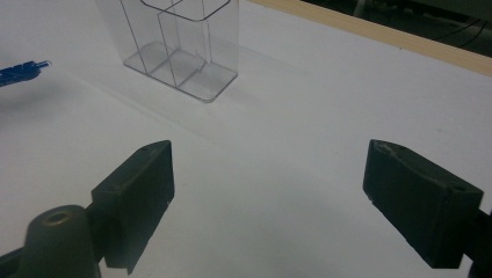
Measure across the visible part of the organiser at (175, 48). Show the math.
Physical span ≈ 13.3 cm
Opposite edges: (118, 51), (238, 51)
Apparent span = 238 - 118 = 120 px
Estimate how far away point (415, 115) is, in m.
0.252
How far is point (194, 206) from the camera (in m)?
0.188
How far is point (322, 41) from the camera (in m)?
0.332
